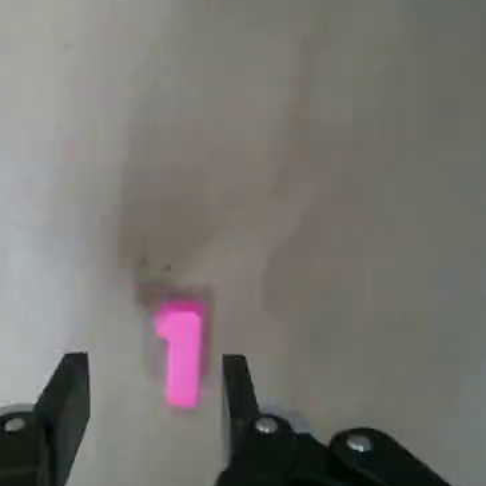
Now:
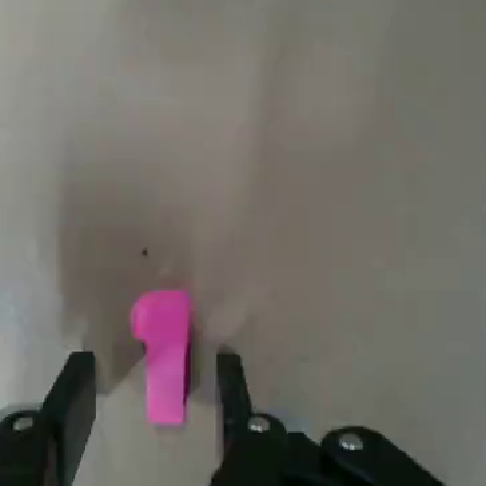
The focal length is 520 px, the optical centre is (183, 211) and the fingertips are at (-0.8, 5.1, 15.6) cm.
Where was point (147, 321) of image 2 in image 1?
[168, 322]
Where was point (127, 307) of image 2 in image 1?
[151, 311]
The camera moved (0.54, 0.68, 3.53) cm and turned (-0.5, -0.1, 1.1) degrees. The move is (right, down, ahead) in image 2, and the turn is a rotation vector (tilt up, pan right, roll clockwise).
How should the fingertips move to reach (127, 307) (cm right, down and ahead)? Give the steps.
Match in image 1: (151, 311)
Lens distortion: small
Without the rotation = (151, 311) rotated by (0.5, 0.1, -1.1) degrees = (154, 307)
Parallax in x = 154 - 127 = 27 px
Pixels from centre = 154 - 183 = -29 px
Depth = (focal length * move right - pixels from centre * move ahead) / parallax = (520 * 0.54 - (-29) * 3.53) / 27 = (280.8 - (-102.37)) / 27 = 383.17 / 27 = 14.2 cm
Right of the camera = (x - centre x) * depth / focal length = (127 - 183) * 14.2 / 520 = -1.5 cm
Down from the camera = (y - centre y) * depth / focal length = (307 - 211) * 14.2 / 520 = 2.6 cm
From the fingertips = (right, down, depth) - fingertips = (-1.5, 2.6, 14.2) - (-0.8, 5.1, 15.6) = (-0.7, -2.5, -1.4) cm
Is that point where the fingertips would close? no
